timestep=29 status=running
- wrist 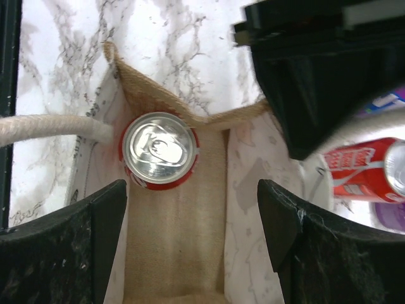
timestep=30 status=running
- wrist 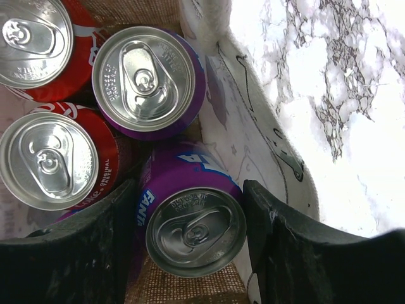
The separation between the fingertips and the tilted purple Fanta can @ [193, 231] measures 0.035m.
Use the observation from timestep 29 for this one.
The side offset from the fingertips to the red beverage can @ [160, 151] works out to 0.025m to the left.
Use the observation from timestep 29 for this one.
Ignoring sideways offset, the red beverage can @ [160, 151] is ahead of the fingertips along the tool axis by 0.039m.
